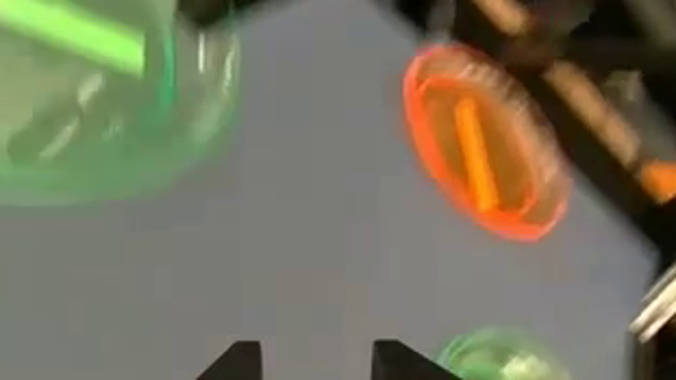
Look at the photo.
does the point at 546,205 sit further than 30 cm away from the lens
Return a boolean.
True
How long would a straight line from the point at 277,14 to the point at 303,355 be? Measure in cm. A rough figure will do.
24
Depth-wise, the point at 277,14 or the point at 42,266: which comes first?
point at 42,266
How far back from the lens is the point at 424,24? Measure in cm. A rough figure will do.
31
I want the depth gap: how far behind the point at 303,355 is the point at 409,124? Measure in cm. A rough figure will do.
17
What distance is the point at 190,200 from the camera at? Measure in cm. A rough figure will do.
34
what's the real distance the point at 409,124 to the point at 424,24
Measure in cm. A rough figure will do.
20
